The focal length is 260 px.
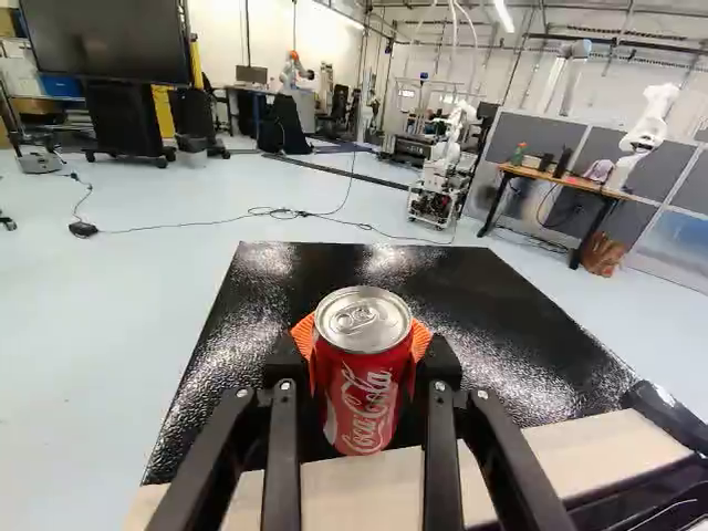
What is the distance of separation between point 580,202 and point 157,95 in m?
5.468

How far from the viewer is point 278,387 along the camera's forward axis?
12.4cm

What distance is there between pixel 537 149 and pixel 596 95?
205.49 inches

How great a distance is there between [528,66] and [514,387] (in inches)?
322.69

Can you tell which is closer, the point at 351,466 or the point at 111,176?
the point at 351,466

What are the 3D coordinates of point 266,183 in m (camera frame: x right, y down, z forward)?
(-1.264, -1.213, 3.371)

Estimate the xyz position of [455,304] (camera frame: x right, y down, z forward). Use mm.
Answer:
(124, 37, 368)

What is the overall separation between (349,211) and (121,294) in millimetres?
2066

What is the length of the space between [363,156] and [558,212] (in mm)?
4255

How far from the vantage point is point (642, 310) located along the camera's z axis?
6.695ft

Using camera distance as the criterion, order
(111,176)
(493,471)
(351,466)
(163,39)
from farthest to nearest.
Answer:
(111,176) → (163,39) → (351,466) → (493,471)

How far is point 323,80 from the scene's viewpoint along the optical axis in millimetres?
6936

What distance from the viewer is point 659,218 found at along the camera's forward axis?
8.046ft

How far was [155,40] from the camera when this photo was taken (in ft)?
8.131

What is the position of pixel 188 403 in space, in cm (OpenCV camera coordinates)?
(-15.5, 11.0, 23.1)

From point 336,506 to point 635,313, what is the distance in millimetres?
2768

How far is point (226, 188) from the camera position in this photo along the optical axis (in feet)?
9.795

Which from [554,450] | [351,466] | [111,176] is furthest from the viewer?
[111,176]

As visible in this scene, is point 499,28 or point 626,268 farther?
point 499,28

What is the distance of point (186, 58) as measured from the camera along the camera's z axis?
102.55 inches

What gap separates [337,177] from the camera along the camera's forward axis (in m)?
4.140

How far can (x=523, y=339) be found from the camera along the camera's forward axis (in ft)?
1.061

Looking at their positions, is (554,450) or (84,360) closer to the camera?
(554,450)
